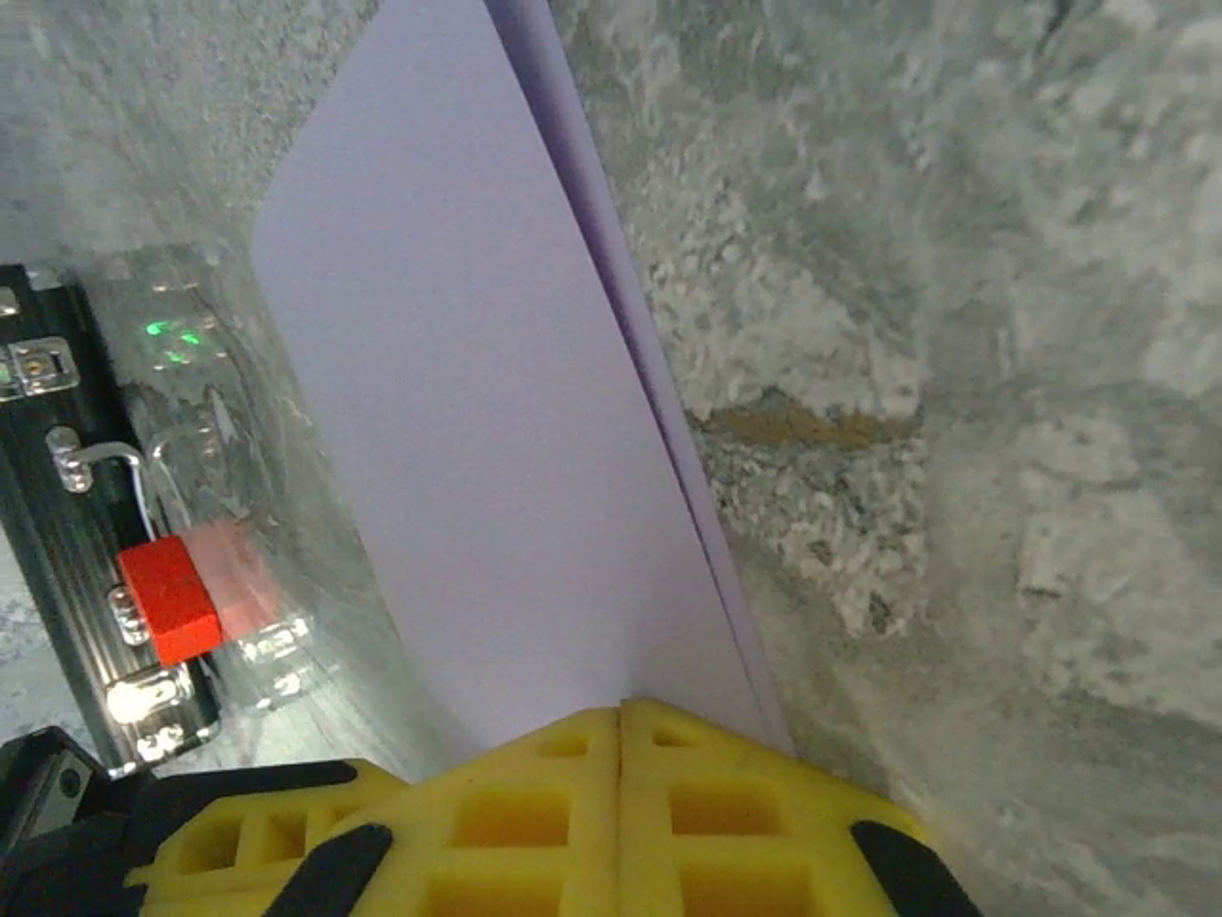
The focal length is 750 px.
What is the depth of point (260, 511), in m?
0.228
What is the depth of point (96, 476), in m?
0.408
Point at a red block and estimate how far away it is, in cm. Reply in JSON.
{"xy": [172, 597], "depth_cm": 38.0}
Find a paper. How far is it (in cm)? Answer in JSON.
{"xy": [443, 314], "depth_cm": 10.2}
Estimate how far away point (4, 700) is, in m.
0.623
